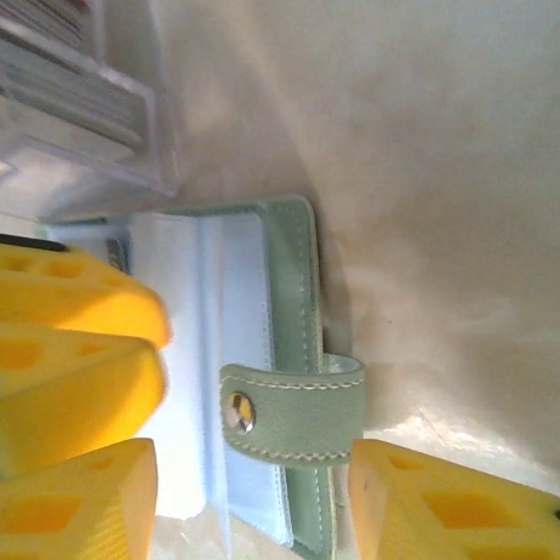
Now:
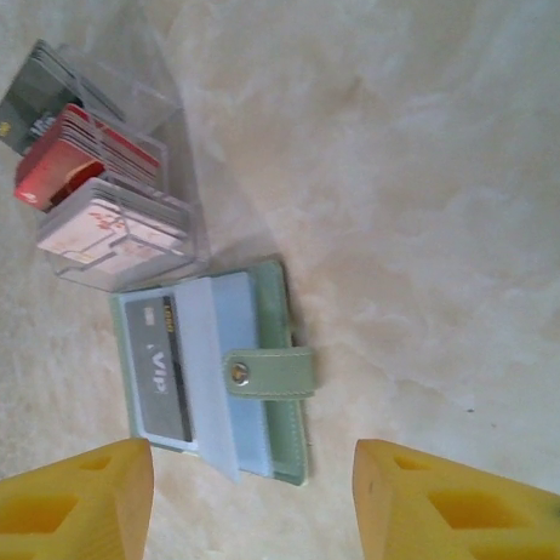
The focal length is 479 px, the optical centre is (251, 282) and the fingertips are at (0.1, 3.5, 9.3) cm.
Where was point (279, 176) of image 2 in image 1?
[311, 28]
